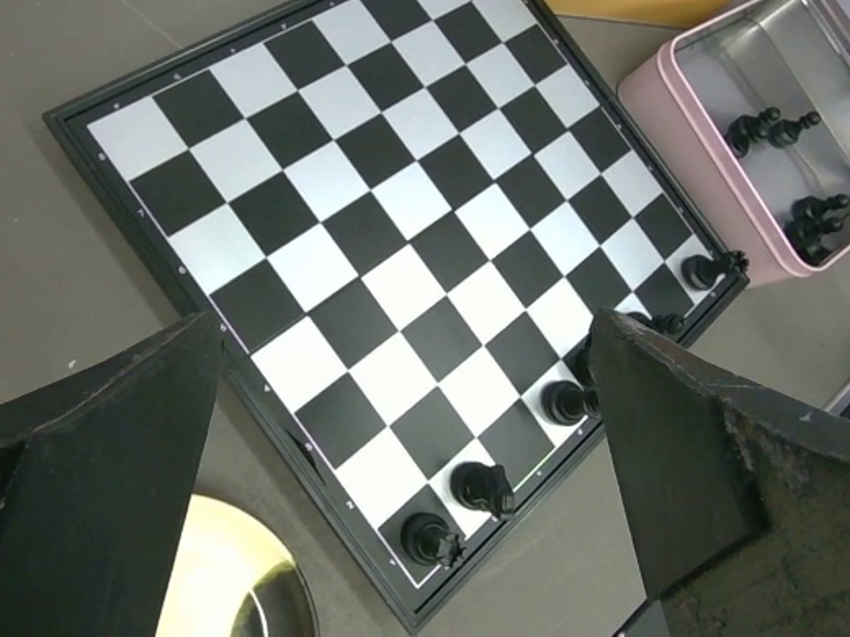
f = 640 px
### Assuming x increases rightward, does the pink tin near (777,49) have a smaller x-coordinate than the image's centre pixel?
no

### If I'm setting the black chessman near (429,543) down, will it need less room than the board near (399,183)?
yes

### Standing equally far from each, which of the black chessman or the board near (399,183) would call for the shorter focal length to fill the shot?
the board

